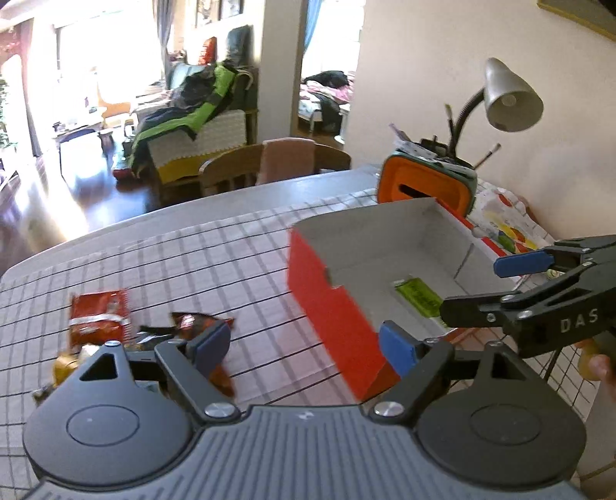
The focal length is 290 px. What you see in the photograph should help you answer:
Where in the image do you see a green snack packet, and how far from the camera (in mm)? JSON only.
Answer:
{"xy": [417, 296], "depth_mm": 406}

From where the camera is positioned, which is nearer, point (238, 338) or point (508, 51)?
point (238, 338)

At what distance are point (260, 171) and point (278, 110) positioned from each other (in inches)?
59.90

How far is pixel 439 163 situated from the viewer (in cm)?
46.6

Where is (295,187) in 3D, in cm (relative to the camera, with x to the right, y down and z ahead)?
(-2.3, -16.1, 66.2)

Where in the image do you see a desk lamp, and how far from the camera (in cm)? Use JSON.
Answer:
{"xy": [508, 96], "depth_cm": 42.5}

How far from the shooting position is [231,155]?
0.75m

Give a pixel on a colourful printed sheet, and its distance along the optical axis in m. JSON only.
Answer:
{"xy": [508, 227], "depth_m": 0.586}

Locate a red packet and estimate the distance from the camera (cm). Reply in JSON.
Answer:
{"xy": [98, 315], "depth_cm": 30.8}

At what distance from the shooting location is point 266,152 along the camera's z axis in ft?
2.58

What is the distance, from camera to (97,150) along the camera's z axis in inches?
109.09

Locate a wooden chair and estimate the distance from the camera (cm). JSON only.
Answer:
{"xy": [240, 163], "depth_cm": 77.3}

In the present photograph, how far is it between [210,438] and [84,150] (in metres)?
4.06

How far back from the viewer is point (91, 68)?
2595 mm

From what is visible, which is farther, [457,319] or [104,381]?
[457,319]

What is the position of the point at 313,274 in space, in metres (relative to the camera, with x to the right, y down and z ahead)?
(0.009, 0.021, 0.335)

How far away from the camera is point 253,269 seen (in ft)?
1.48

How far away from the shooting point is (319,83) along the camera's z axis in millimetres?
3304

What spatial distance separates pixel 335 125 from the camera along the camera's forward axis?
3.28 metres

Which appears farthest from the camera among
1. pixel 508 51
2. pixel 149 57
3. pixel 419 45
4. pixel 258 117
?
pixel 149 57

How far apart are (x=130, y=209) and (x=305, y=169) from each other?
5.723 ft

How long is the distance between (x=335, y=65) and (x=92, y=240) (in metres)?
3.78
